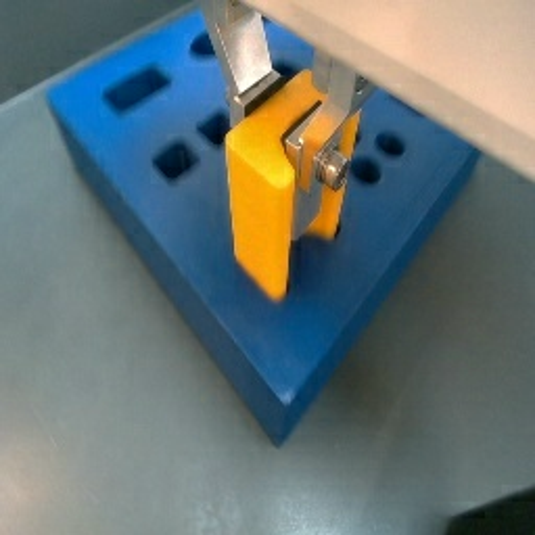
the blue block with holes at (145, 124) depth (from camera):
21 cm
